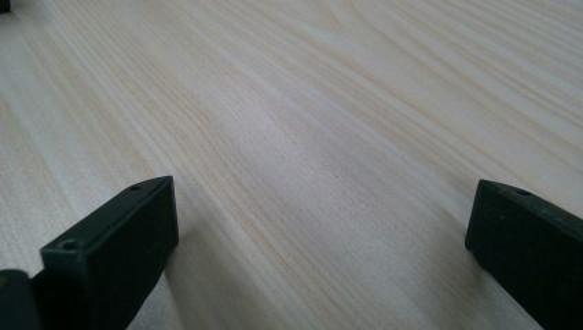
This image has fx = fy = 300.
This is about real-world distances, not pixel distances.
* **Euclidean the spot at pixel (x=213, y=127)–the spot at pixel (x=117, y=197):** 2 in
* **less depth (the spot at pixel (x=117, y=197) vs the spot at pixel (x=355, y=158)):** the spot at pixel (x=117, y=197)
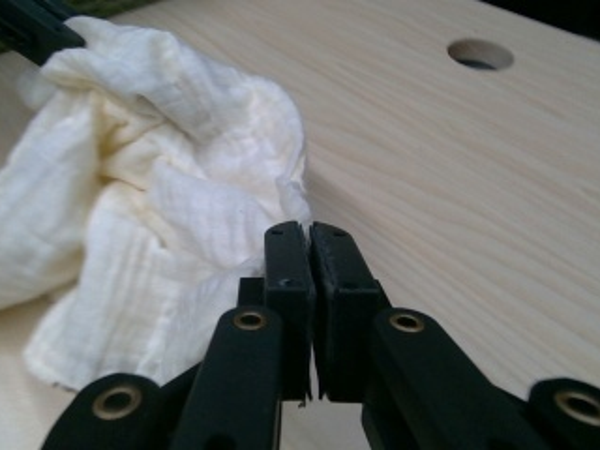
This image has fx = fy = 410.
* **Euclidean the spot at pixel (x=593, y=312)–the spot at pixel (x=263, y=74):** 10 in
